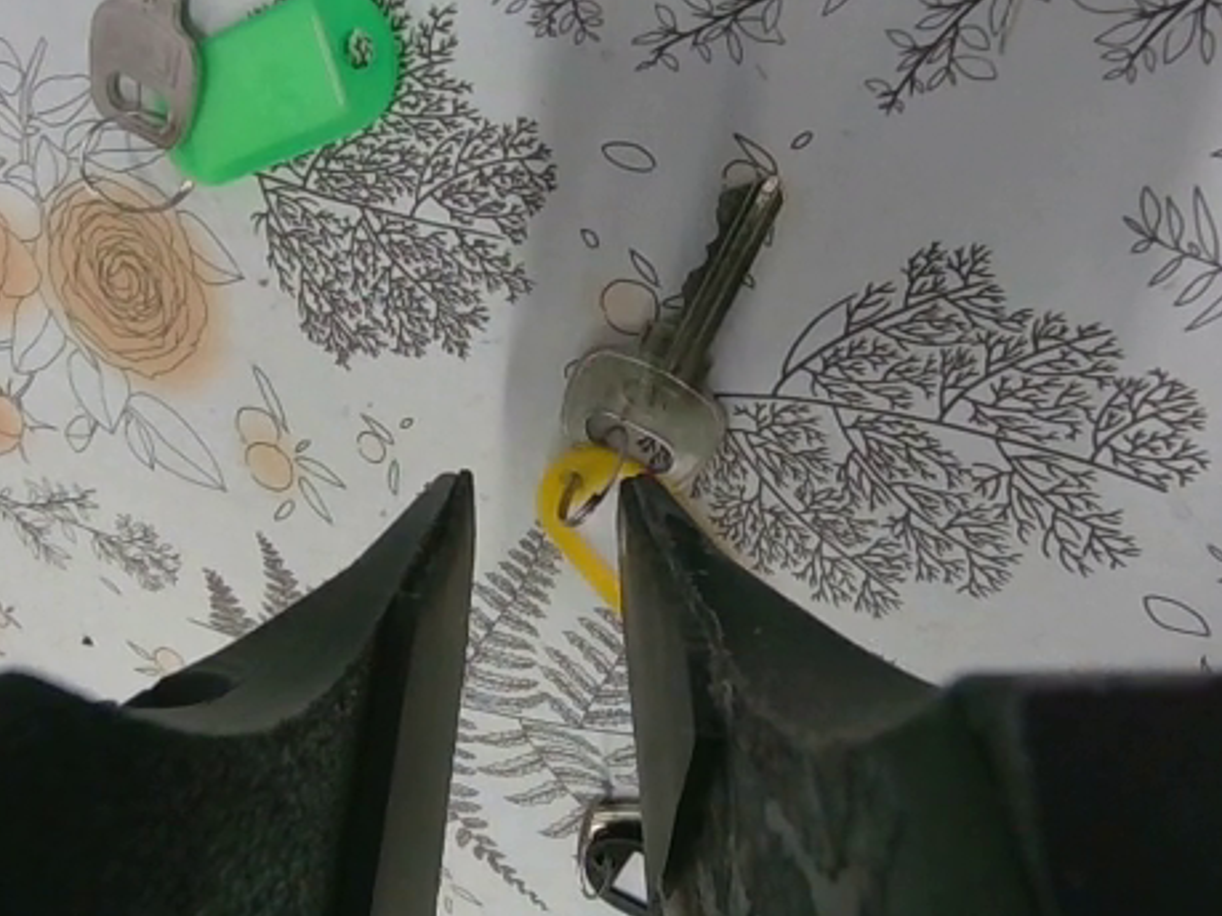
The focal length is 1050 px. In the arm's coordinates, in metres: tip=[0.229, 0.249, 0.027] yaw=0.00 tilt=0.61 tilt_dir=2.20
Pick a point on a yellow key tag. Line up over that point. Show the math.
Yellow key tag: at (587, 469)
Spot straight below the gripper: (594, 444)
Offset right in the picture ≈ -0.001 m
Offset up in the picture ≈ -0.004 m
Picture right, in the arm's axes = (cos(yaw), sin(yaw)) = (cos(0.00), sin(0.00)) = (1.000, 0.000)
Picture up, in the arm's axes = (-sin(yaw), cos(yaw)) = (0.000, 1.000)
Move = offset right · picture right + offset up · picture up = -0.001 · (1.000, 0.000) + (-0.004) · (0.000, 1.000) = (-0.001, -0.004) m
New position = tip + move = (0.229, 0.249) + (-0.001, -0.004) = (0.228, 0.245) m
Distance to move = √((-0.001)² + (-0.004)²) = 0.004 m
Lined up before moving (within 0.02 m)? 0.004 < 0.02, so yes
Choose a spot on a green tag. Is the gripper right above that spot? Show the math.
Green tag: at (304, 75)
Spot straight below the gripper: (594, 444)
Offset right in the picture ≈ -0.046 m
Offset up in the picture ≈ 0.055 m
Picture right, in the arm's axes = (cos(yaw), sin(yaw)) = (cos(0.00), sin(0.00)) = (1.000, 0.000)
Picture up, in the arm's axes = (-sin(yaw), cos(yaw)) = (0.000, 1.000)
Move = offset right · picture right + offset up · picture up = -0.046 · (1.000, 0.000) + 0.055 · (0.000, 1.000) = (-0.046, 0.055) m
New position = tip + move = (0.229, 0.249) + (-0.046, 0.055) = (0.183, 0.304) m
Distance to move = √((-0.046)² + 0.055²) = 0.072 m
Lined up (within 0.02 m)? 0.072 ≥ 0.02, so no
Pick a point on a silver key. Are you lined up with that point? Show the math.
Silver key: at (145, 62)
Spot straight below the gripper: (594, 444)
Offset right in the picture ≈ -0.078 m
Offset up in the picture ≈ 0.056 m
Picture right, in the arm's axes = (cos(yaw), sin(yaw)) = (cos(0.00), sin(0.00)) = (1.000, 0.000)
Picture up, in the arm's axes = (-sin(yaw), cos(yaw)) = (0.000, 1.000)
Move = offset right · picture right + offset up · picture up = -0.078 · (1.000, 0.000) + 0.056 · (0.000, 1.000) = (-0.078, 0.056) m
New position = tip + move = (0.229, 0.249) + (-0.078, 0.056) = (0.151, 0.305) m
Distance to move = √((-0.078)² + 0.056²) = 0.096 m
Lined up (within 0.02 m)? 0.096 ≥ 0.02, so no
